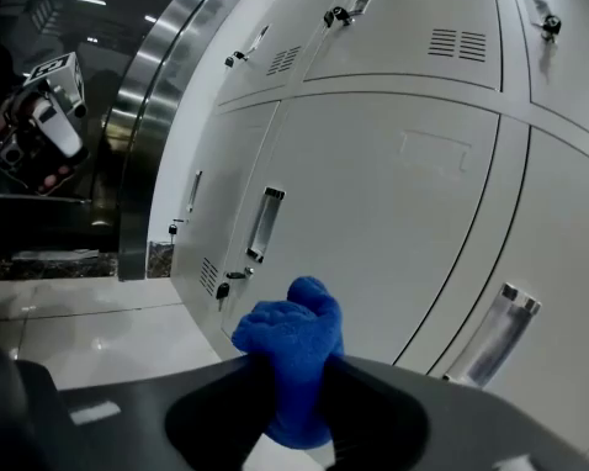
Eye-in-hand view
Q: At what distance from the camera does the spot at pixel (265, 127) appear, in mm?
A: The spot at pixel (265, 127) has a depth from the camera of 293mm.
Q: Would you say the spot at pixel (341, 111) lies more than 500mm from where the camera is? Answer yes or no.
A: no
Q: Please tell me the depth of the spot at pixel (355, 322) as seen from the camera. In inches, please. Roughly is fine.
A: The estimated depth of the spot at pixel (355, 322) from the camera is 7in.
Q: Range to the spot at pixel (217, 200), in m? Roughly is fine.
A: The spot at pixel (217, 200) sits 0.36m from the camera.
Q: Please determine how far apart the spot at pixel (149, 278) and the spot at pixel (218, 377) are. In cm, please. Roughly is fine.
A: The distance separating the spot at pixel (149, 278) and the spot at pixel (218, 377) is roughly 59cm.
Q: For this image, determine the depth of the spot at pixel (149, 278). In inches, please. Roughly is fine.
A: Measured from the camera, the spot at pixel (149, 278) is 19in away.
